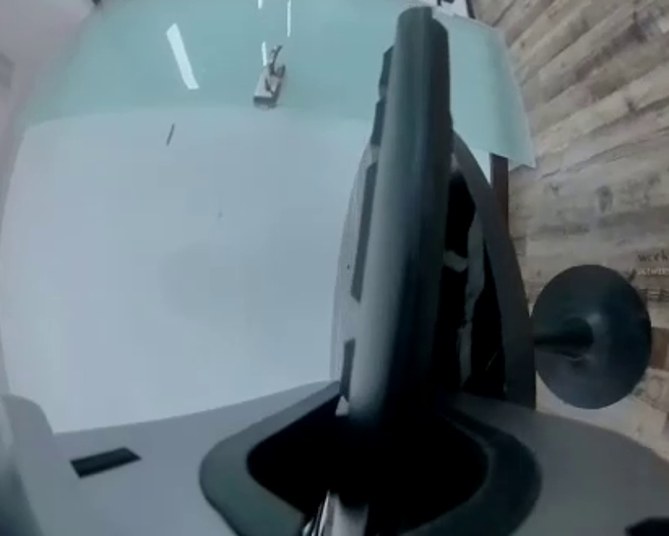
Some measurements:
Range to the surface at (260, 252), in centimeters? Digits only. 83.5
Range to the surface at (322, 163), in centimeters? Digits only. 83.3
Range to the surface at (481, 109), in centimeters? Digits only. 77.0
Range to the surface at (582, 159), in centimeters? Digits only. 52.6
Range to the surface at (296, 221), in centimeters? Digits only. 83.7
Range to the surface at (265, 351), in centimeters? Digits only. 84.1
